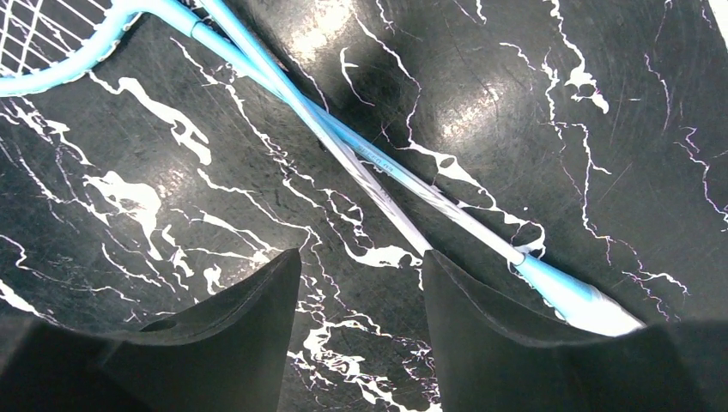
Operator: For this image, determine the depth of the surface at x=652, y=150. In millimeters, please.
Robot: Its depth is about 173 millimeters.
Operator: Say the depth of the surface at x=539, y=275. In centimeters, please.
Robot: The camera is 19.3 centimeters from the surface at x=539, y=275.
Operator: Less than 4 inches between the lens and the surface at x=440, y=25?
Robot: No.
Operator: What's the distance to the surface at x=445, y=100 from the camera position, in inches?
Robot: Around 6.5 inches.
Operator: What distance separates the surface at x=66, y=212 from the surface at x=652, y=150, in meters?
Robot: The distance is about 0.304 meters.
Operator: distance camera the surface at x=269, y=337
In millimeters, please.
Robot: 99 millimeters from the camera.
